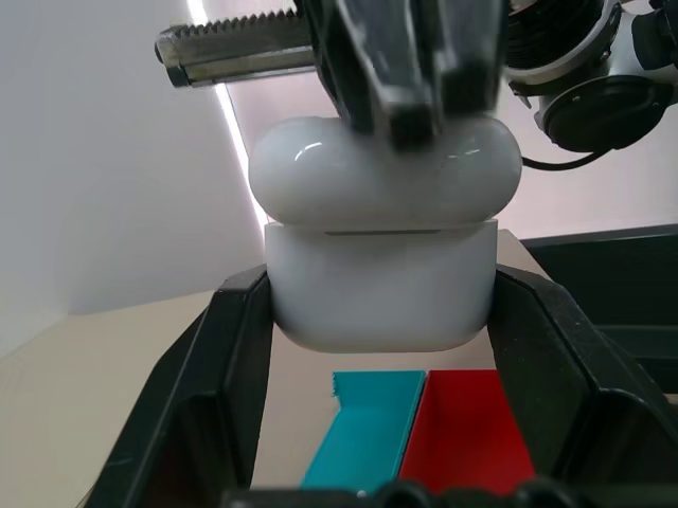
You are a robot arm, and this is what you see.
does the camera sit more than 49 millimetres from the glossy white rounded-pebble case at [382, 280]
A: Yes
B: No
A: Yes
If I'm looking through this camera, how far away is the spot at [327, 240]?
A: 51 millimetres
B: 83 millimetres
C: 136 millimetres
B: 83 millimetres
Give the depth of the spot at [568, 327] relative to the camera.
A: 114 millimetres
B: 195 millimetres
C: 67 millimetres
C: 67 millimetres
